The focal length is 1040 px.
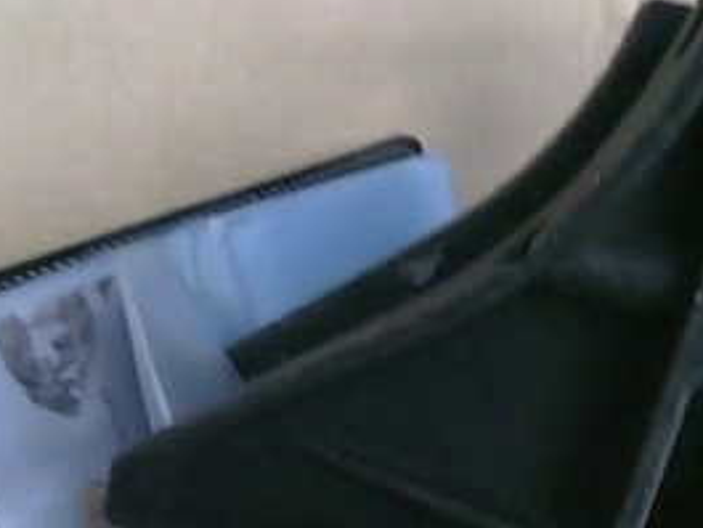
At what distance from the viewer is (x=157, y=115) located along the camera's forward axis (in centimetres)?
22.5

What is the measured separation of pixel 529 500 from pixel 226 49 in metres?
0.134

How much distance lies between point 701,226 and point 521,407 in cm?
3.5

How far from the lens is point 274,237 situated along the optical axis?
23.0 centimetres

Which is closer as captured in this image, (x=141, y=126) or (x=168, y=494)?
(x=168, y=494)

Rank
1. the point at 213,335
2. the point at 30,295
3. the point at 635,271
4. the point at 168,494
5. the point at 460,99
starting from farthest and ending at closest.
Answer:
the point at 460,99
the point at 213,335
the point at 30,295
the point at 168,494
the point at 635,271

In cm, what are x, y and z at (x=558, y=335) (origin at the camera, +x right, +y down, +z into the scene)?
(2.9, 1.0, 14.5)

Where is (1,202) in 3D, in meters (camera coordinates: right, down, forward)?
(-0.067, -0.011, 0.198)

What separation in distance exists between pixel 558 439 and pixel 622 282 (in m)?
0.026

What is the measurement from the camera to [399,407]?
151 mm

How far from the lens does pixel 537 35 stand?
12.66 inches

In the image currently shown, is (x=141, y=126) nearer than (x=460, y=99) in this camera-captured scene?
Yes

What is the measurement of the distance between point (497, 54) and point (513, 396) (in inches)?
7.05

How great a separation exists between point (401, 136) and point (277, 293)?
2.66 inches

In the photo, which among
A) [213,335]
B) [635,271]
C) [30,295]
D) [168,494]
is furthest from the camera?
[213,335]

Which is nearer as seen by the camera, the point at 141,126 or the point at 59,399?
the point at 59,399

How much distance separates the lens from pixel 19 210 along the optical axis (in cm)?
20.0

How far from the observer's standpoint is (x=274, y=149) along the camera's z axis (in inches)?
9.71

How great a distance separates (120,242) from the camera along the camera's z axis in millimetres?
209

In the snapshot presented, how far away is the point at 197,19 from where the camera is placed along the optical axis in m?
0.234

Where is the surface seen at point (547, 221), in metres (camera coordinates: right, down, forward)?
(0.026, -0.005, 0.141)

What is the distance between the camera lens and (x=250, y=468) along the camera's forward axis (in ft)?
0.518

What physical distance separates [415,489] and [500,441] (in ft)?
0.047
